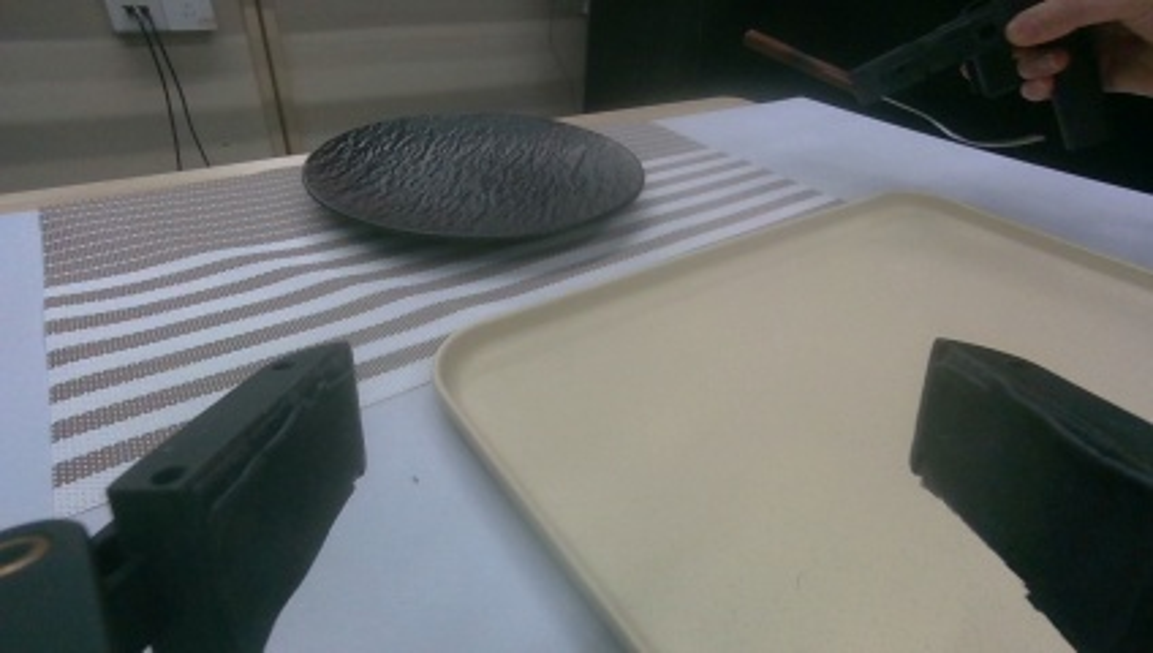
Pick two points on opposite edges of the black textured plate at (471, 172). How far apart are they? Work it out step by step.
Real size ≈ 20.3 cm
Opposite edges: (303, 183), (642, 172)
Size in the image = √((642 − 303)² + (183 − 172)²) = 339 px
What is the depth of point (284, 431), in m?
0.071
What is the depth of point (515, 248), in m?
0.331
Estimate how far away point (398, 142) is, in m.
0.413
